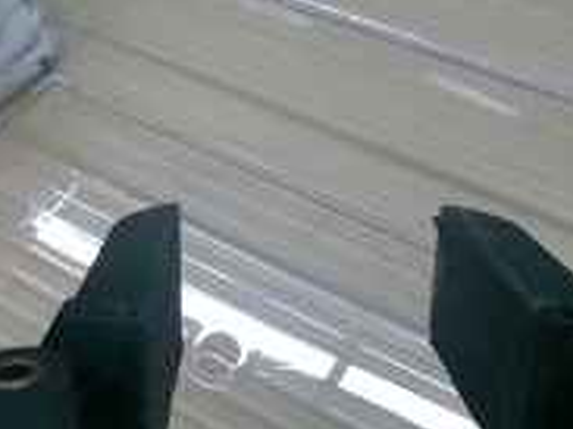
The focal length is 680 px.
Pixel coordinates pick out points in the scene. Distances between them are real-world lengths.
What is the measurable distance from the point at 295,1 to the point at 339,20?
2.4 centimetres

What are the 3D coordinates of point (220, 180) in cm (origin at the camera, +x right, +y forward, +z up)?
(-2.5, 25.2, 1.3)

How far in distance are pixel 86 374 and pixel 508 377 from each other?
0.047m

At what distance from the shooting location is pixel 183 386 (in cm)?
20.4

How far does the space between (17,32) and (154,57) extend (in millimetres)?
58

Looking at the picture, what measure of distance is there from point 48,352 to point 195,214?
17.3 centimetres

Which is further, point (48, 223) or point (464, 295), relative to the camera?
point (48, 223)

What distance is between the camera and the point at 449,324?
9.7 centimetres

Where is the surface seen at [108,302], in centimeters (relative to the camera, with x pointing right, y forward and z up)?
(-2.0, 7.4, -1.0)

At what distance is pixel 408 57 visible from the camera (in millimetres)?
296

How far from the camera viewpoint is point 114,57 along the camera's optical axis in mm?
290

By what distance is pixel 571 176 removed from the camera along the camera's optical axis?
0.852 ft

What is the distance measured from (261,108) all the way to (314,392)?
12.1 centimetres

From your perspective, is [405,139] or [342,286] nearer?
[342,286]

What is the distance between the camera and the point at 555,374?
7.3 cm

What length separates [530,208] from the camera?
0.818 feet

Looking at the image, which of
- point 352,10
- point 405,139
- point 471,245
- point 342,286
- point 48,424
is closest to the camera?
point 48,424

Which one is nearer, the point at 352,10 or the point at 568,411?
the point at 568,411

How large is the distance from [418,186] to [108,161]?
4.58 inches

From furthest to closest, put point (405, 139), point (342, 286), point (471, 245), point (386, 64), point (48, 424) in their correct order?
point (386, 64), point (405, 139), point (342, 286), point (471, 245), point (48, 424)

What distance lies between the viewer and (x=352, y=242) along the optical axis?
0.779ft

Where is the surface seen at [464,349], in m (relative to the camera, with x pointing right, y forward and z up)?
(0.024, 0.092, -0.018)

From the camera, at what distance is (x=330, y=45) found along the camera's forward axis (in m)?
0.300
